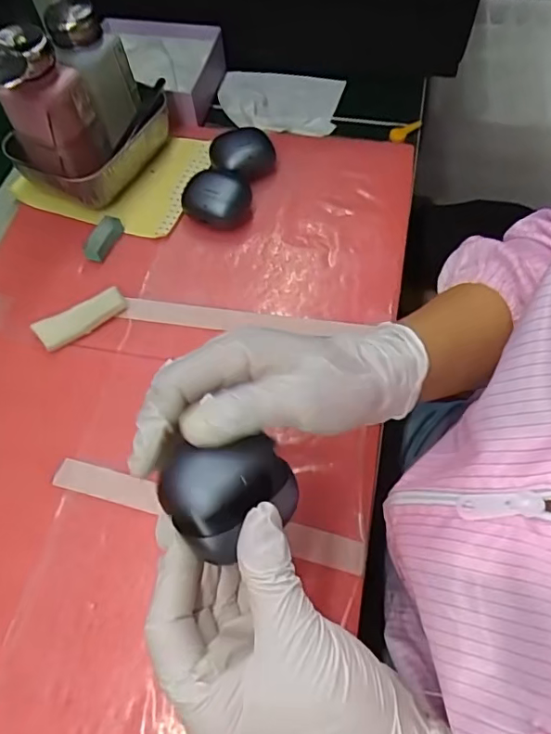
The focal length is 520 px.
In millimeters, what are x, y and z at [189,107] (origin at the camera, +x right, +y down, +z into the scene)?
(-81, -245, 493)

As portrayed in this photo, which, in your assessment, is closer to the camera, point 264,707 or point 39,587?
point 264,707

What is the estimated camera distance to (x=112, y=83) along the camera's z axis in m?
0.435

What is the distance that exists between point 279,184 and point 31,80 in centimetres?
20.6

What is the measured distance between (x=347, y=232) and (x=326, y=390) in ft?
0.821

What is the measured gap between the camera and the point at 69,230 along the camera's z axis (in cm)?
45.2

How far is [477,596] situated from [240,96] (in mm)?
503

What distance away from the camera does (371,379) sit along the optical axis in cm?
25.0

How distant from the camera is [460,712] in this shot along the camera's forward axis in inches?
7.75

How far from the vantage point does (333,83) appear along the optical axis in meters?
0.551

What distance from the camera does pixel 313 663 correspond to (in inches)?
7.70

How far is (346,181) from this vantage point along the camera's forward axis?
1.564 ft

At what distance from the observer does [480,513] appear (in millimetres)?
224

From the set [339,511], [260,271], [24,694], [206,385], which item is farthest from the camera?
[260,271]

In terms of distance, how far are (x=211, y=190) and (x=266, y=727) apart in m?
0.371

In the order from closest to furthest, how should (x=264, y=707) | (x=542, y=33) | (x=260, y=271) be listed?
1. (x=264, y=707)
2. (x=260, y=271)
3. (x=542, y=33)

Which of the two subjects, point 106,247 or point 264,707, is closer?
point 264,707

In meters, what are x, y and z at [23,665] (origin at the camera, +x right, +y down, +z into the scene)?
(-0.144, 0.171, 0.304)

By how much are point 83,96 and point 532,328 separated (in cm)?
36.9

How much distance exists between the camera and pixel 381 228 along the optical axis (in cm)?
44.3

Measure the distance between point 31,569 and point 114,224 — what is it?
270 mm

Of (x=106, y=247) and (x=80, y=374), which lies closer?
(x=80, y=374)

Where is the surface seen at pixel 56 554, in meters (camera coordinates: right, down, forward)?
(-0.137, 0.117, 0.330)
